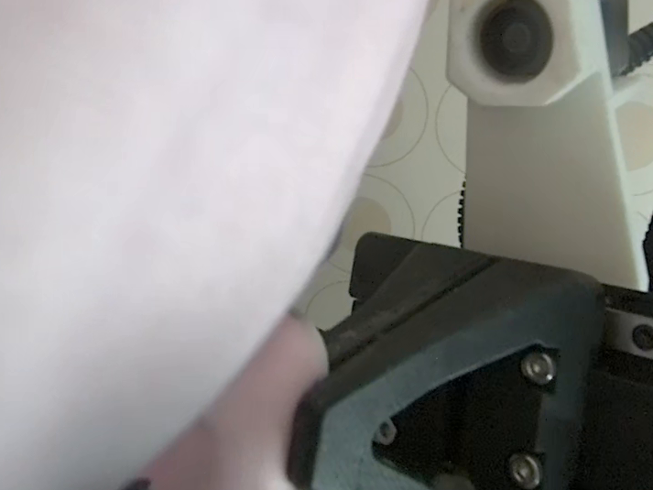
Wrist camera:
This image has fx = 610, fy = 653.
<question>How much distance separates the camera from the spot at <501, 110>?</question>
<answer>17.5cm</answer>
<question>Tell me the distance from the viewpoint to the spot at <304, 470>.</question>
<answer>10.7cm</answer>
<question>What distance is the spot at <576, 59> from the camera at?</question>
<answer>15.7cm</answer>
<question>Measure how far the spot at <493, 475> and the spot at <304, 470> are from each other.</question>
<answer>6.1cm</answer>
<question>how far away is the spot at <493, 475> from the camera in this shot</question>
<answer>15.0cm</answer>
